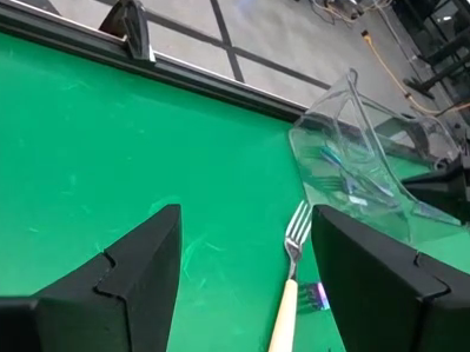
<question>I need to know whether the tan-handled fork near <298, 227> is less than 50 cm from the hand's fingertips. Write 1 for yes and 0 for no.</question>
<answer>1</answer>
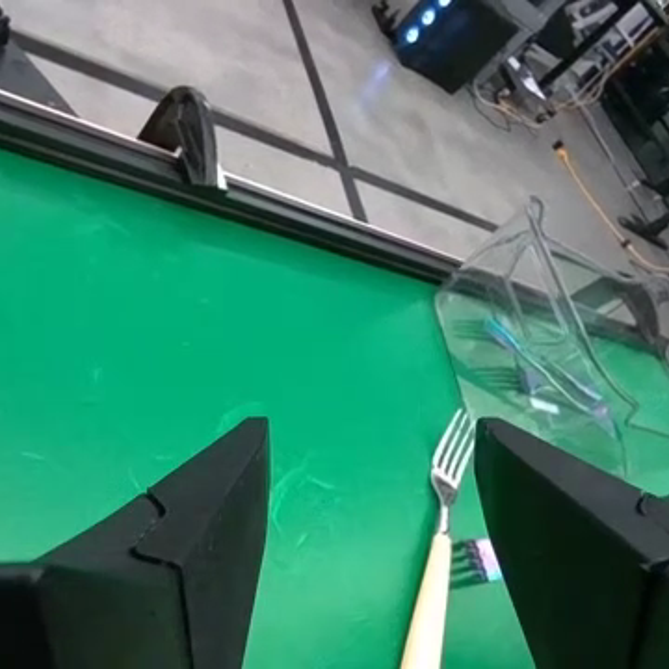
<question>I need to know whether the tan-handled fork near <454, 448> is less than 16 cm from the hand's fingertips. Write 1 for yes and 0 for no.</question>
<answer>0</answer>
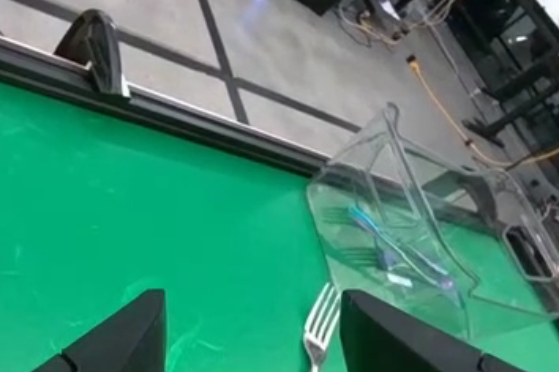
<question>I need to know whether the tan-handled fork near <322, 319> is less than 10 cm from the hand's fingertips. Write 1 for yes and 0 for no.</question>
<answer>0</answer>
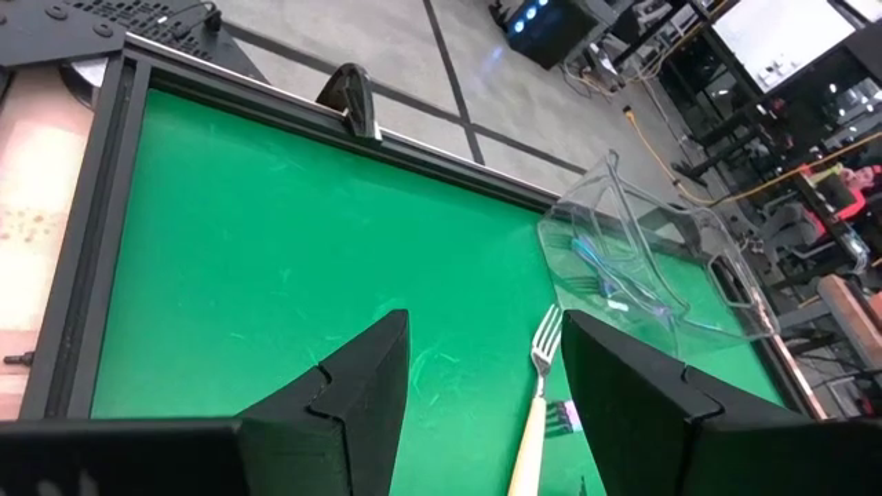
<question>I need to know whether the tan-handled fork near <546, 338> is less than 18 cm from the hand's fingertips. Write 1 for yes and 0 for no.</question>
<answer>0</answer>
